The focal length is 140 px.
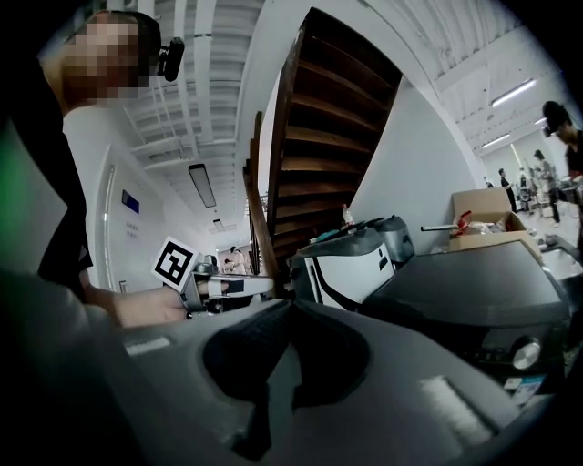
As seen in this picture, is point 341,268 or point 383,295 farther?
point 341,268

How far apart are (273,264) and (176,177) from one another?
2079 millimetres

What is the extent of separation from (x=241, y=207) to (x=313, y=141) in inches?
108.95

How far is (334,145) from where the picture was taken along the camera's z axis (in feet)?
4.070

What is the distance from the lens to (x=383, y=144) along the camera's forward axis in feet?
4.537

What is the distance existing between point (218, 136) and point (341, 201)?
1.939 metres

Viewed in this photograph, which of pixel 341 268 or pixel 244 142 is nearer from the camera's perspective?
pixel 341 268

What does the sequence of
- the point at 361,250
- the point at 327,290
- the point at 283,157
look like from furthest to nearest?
the point at 283,157
the point at 327,290
the point at 361,250

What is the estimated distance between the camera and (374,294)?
450 millimetres

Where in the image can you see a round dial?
[522, 353]

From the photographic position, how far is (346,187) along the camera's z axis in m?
1.847

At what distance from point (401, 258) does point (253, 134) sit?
6.591 feet

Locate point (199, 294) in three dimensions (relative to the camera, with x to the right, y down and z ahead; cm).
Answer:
(-13.5, 9.1, 16.7)

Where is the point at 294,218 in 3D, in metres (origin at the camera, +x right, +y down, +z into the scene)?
(0.042, -0.190, 1.957)

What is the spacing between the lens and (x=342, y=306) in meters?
0.710

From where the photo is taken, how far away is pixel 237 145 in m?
1.422

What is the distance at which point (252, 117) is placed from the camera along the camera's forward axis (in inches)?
43.57

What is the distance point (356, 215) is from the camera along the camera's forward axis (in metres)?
2.024
